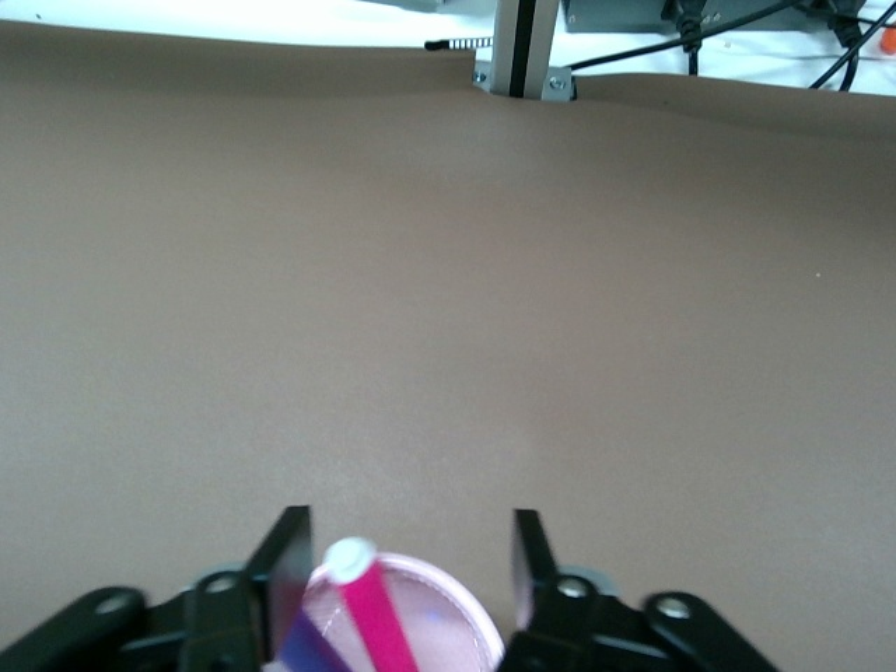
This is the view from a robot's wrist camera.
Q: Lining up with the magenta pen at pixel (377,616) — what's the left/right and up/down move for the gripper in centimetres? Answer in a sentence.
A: Before approaching the magenta pen at pixel (377,616), the arm must first move 1.3 centimeters left and 3.0 centimeters down.
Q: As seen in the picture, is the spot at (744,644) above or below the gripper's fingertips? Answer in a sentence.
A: In the picture, the spot at (744,644) is below the gripper's fingertips.
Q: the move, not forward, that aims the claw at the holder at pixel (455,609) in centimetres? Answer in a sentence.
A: The end effector points straight at the holder at pixel (455,609) after shifting 1.2 centimeters right and 3.8 centimeters down.
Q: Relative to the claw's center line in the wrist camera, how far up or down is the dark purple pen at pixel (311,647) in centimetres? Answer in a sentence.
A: On the wrist cam picture, the dark purple pen at pixel (311,647) is away from where the fingers aim, vertically, by 4.9 centimeters down.
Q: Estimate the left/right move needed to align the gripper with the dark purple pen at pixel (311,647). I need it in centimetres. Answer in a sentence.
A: The horizontal offset in the image from the tool tip to the dark purple pen at pixel (311,647) is 3.7 centimeters left.
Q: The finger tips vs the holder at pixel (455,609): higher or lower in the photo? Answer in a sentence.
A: In the photo, the finger tips appear higher than the holder at pixel (455,609).
